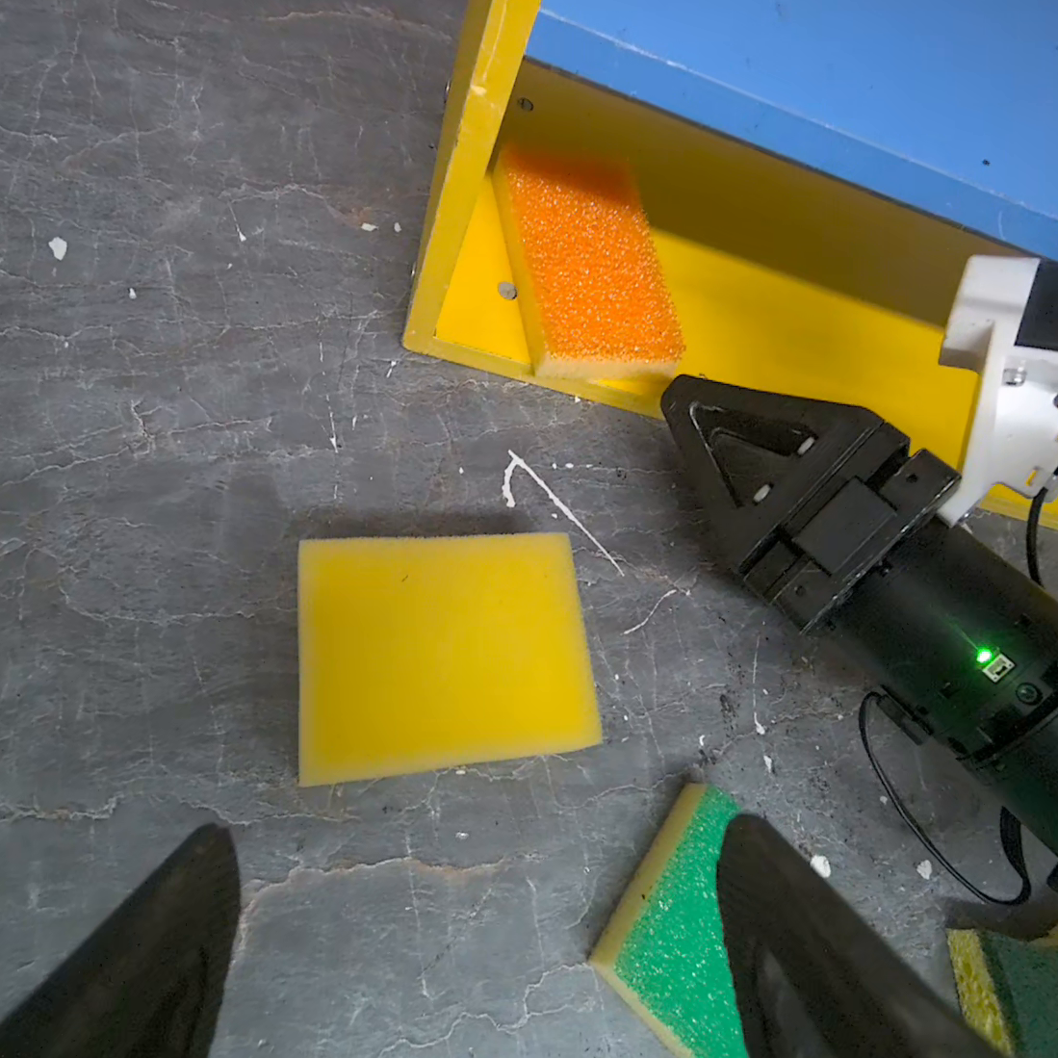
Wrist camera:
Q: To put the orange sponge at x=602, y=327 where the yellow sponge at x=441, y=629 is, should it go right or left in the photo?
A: left
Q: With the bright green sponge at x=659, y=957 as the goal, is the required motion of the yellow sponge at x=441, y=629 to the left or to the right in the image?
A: right
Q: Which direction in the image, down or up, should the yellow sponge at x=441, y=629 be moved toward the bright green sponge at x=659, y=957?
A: down
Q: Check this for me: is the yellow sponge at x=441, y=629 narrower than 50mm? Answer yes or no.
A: no
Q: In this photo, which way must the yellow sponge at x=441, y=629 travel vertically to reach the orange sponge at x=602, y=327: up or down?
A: up
